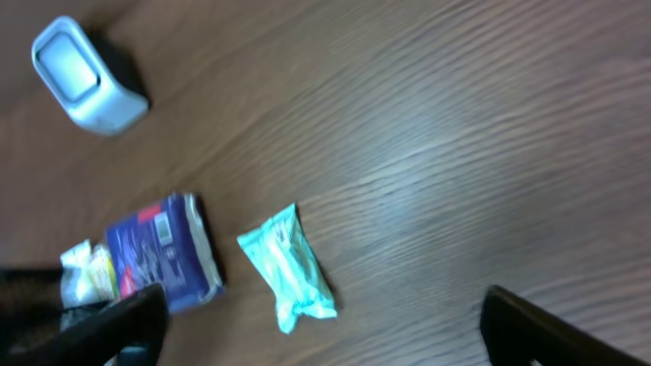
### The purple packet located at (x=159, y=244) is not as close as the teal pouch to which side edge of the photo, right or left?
right

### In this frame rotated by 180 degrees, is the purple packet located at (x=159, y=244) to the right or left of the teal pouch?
right

